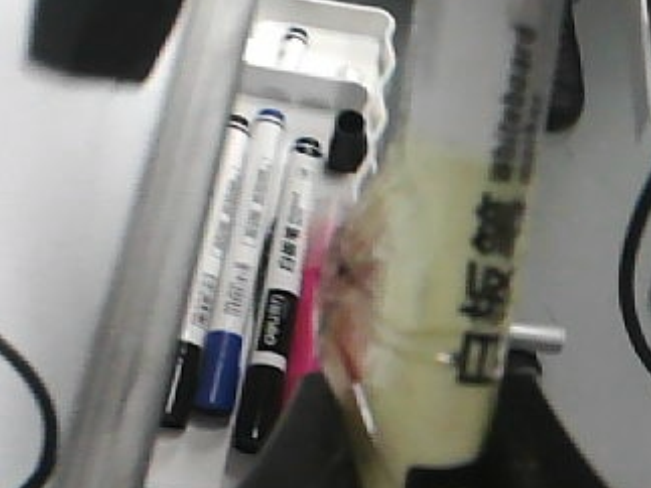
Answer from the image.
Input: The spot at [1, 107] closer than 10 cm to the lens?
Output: No
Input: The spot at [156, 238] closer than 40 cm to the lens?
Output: Yes
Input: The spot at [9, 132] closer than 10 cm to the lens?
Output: No
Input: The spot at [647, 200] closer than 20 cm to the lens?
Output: No
